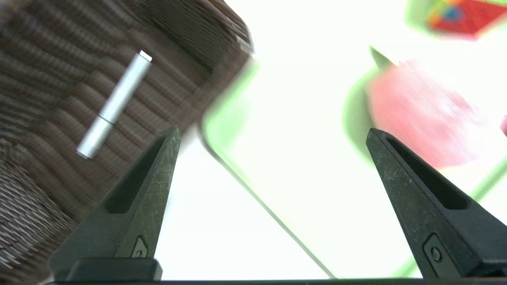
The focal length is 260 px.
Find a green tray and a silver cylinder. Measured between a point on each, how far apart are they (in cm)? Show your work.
Green tray: pixel (227, 107), depth ~ 30.0 cm
Silver cylinder: pixel (114, 104), depth ~ 29.8 cm
Offset in the image plane ~ 13.3 cm
Depth offset = 30.0 - 29.8 = 0.2 cm
Distance = sqrt(offset in the image plane**2 + depth offset**2) = sqrt(13.3**2 + 0.2**2) = 13.3 cm
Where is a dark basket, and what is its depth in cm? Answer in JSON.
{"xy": [48, 118], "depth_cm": 30.2}
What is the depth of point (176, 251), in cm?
28.2
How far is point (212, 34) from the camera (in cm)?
23.3
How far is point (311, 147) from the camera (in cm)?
28.5
